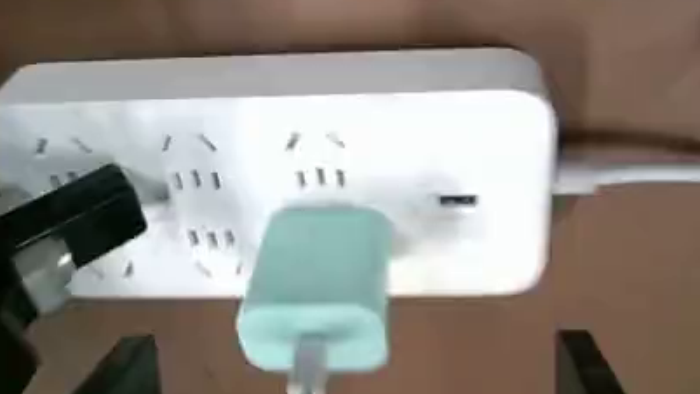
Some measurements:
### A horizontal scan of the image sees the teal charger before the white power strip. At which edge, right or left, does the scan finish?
right

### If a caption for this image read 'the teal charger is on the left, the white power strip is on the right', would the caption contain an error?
no

